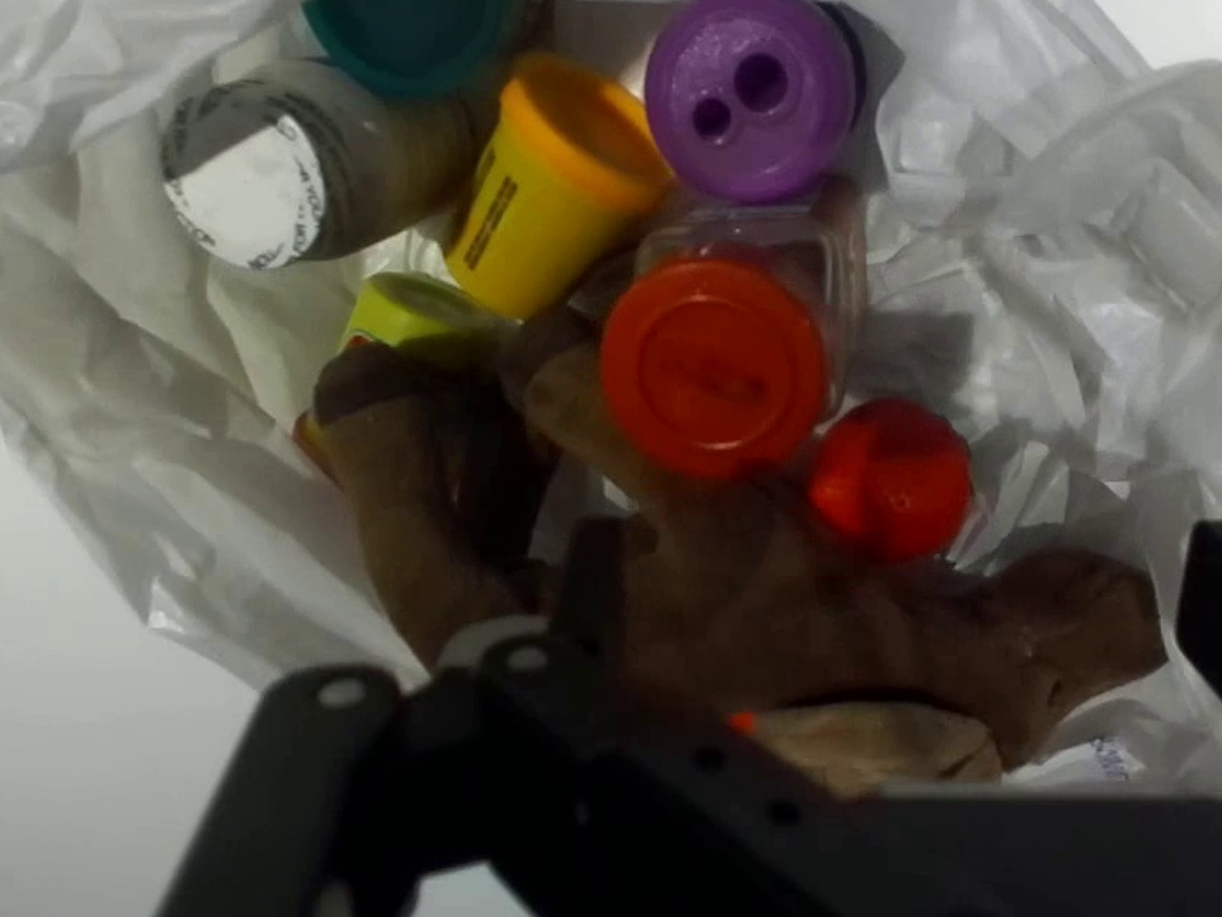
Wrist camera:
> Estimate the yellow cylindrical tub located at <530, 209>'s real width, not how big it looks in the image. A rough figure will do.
0.04 m
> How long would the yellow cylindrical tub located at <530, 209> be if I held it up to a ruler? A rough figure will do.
0.07 m
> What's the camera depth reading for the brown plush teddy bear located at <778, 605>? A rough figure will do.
0.25 m
